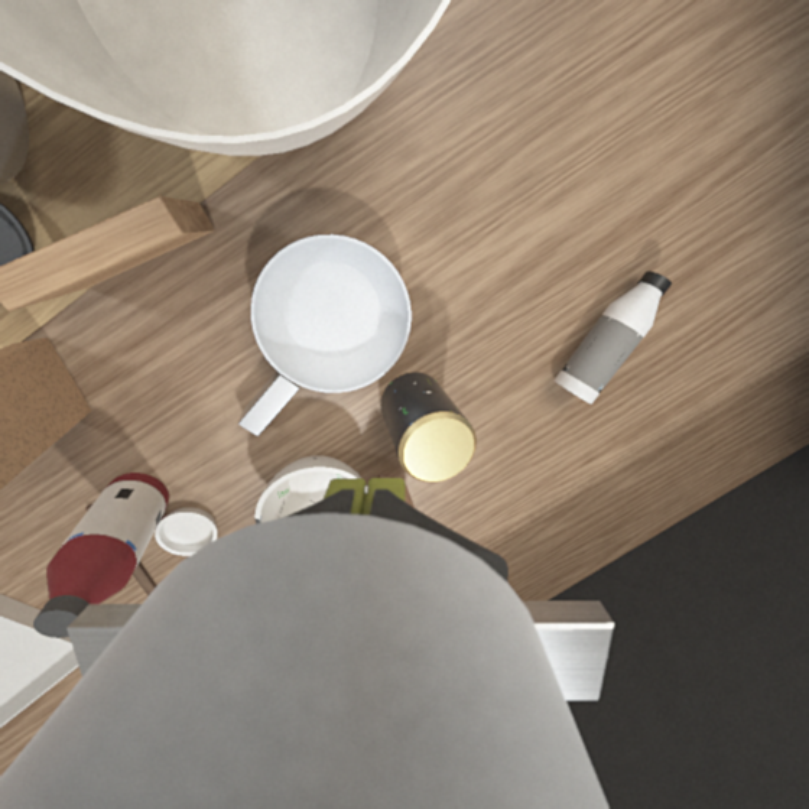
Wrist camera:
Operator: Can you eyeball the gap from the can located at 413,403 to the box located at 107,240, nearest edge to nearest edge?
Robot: 8.4 inches
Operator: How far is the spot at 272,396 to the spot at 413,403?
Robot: 5.5 inches
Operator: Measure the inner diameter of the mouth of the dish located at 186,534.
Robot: 2.2 inches
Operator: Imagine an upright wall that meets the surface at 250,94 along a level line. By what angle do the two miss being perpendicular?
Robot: 0 deg
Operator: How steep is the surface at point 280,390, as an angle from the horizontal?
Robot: 1 deg
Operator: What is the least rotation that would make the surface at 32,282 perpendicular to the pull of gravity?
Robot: 0 deg
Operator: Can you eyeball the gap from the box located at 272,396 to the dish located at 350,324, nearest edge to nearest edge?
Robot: 0.2 inches
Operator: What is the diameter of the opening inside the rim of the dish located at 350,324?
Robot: 5.4 inches
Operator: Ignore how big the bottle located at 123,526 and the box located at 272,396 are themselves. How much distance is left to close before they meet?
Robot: 4.8 inches
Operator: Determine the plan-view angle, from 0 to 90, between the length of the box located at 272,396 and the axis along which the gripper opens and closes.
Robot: 46 deg
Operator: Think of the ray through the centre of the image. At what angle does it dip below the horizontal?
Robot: 62 deg
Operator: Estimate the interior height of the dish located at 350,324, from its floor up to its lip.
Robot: 1.4 inches
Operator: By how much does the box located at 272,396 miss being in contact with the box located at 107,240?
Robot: 5.1 inches
